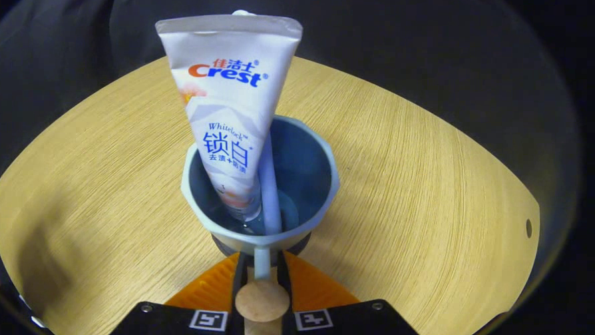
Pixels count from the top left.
Input: distance camera the white squeezable toothpaste tube at 229,112
Report lengths in cm. Digits only.
Output: 8.0
Input: distance camera pixel 75,141
Report lengths in cm. Digits only.
Output: 21.8
Input: distance camera the slim white toothbrush at 269,185
Report lengths in cm. Digits only.
Output: 13.7
